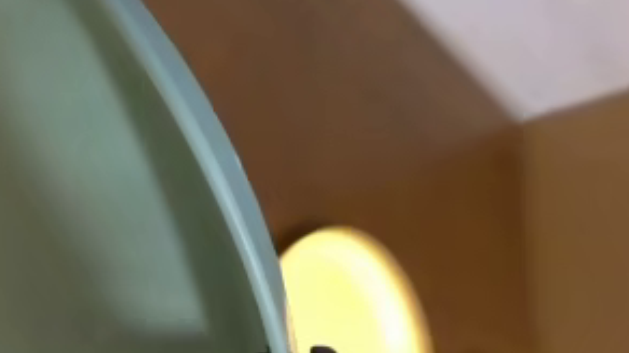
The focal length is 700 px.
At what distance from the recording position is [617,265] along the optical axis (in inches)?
28.56

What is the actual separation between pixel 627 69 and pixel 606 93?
0.039m

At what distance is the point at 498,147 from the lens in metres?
0.793

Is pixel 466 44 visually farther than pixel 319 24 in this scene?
Yes

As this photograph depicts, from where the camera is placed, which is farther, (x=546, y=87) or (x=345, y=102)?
(x=546, y=87)

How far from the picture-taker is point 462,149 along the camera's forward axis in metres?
0.718

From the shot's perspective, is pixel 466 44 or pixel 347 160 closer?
pixel 347 160

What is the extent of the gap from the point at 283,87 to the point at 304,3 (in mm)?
93

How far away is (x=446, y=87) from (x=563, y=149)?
0.594ft

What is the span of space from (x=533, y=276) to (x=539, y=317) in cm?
4.5

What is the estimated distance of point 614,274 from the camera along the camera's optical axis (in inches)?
28.46

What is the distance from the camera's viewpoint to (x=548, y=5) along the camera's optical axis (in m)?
0.716

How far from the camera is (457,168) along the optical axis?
699mm

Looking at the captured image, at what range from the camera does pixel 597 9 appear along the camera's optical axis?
71.4 cm

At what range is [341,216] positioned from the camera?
0.529 metres

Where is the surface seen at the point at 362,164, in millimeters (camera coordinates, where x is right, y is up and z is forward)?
(38, 10, 569)

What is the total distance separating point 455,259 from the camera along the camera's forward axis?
25.44 inches

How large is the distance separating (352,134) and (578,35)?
1.076ft

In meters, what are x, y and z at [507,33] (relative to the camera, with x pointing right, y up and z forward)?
(0.205, 0.154, 0.756)

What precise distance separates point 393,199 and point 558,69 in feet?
1.072

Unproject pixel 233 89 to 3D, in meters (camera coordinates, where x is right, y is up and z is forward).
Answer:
(-0.055, 0.059, 0.472)
